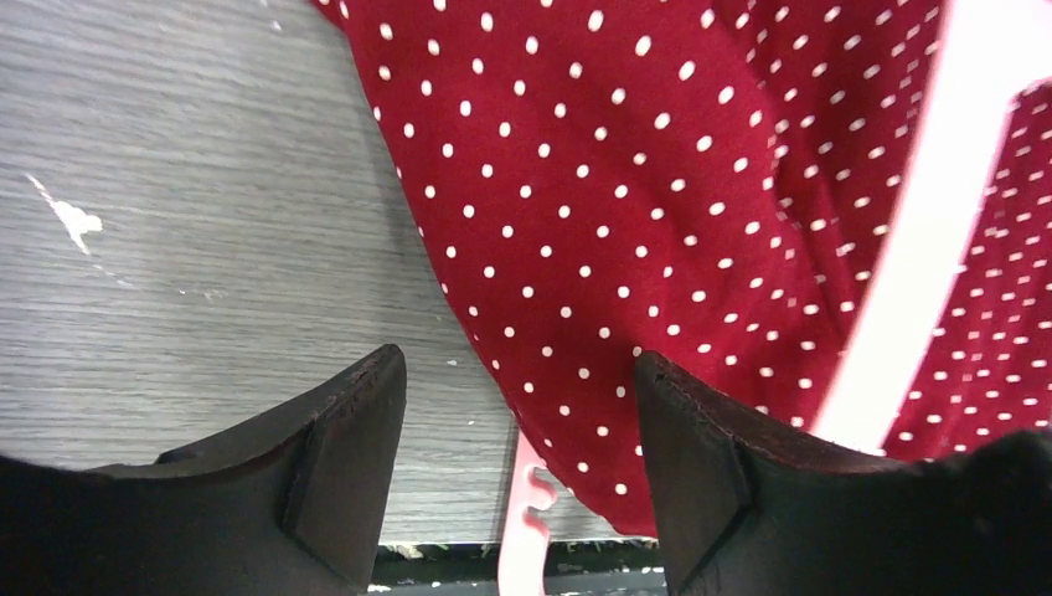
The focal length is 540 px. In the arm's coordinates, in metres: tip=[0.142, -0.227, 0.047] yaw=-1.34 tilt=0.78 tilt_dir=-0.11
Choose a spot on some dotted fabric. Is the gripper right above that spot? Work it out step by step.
Dotted fabric: at (651, 148)
Going straight down, the gripper lands at: (509, 359)
Error right in the picture: about 0.031 m
Error up in the picture: about 0.058 m
Picture right, in the arm's axes = (cos(yaw), sin(yaw)) = (cos(-1.34), sin(-1.34)) = (0.229, -0.973)
Picture up, in the arm's axes = (-sin(yaw), cos(yaw)) = (0.973, 0.229)
Move = error right * picture right + error up * picture up = 0.031 * (0.229, -0.973) + 0.058 * (0.973, 0.229) = (0.064, -0.017) m
Goal = tip + move = (0.142, -0.227) + (0.064, -0.017) = (0.206, -0.244) m
Distance to move = sqrt(0.064^2 + (-0.017)^2) = 0.066 m
Lined up (within 0.02 m)? 0.066 >= 0.02, so no
